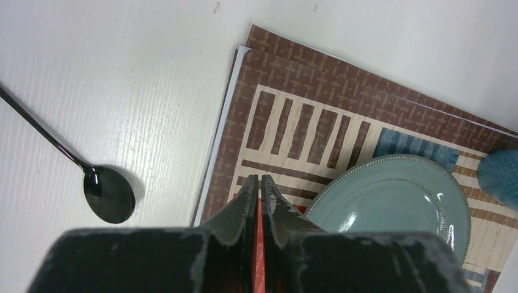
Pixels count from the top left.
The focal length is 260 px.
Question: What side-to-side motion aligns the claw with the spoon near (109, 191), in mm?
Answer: 130 millimeters left

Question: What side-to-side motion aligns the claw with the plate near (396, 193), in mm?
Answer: 149 millimeters right

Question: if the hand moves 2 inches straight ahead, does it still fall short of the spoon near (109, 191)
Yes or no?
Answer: no

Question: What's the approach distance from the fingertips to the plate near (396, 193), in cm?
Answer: 6.2 centimeters

